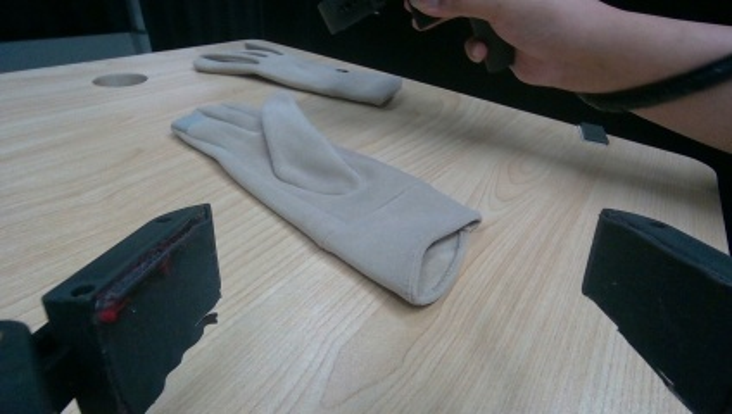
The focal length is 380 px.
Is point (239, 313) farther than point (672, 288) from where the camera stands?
Yes

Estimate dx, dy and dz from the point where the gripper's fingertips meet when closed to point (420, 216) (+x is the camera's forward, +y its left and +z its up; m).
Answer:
(0.115, -0.023, 0.002)

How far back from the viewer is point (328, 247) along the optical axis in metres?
0.198

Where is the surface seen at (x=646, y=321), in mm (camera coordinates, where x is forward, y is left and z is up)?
(73, -55, -23)

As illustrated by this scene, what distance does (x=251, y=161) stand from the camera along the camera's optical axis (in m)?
0.265

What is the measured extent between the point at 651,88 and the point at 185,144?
330 mm

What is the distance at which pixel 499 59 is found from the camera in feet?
0.946

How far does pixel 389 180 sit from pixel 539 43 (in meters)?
0.142

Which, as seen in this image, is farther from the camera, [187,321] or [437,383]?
[437,383]

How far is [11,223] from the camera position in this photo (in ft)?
0.630

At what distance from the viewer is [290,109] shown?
267 millimetres

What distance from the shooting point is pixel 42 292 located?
0.157 meters

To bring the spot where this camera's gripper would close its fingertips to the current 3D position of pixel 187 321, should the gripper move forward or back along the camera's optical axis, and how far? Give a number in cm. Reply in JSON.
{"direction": "back", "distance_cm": 3.6}

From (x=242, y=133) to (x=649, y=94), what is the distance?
0.287 m

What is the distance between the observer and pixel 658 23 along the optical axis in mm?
240

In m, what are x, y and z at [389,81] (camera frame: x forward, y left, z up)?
(0.407, -0.025, 0.137)

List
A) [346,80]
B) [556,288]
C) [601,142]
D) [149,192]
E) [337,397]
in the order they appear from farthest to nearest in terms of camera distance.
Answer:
[346,80]
[601,142]
[149,192]
[556,288]
[337,397]

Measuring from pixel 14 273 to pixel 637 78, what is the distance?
36.8 cm

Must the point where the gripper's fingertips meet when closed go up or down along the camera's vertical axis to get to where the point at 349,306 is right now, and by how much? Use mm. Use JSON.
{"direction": "down", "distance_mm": 36}

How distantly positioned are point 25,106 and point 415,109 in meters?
0.344

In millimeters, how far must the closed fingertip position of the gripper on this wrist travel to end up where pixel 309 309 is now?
71

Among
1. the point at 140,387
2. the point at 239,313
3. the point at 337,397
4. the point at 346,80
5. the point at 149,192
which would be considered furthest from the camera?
the point at 346,80

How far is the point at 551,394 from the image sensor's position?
0.456ft

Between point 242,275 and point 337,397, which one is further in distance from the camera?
point 242,275

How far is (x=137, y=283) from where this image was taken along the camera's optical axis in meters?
0.062

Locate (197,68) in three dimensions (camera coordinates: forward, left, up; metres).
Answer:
(0.430, 0.195, 0.161)

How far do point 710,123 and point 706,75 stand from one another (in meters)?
0.037
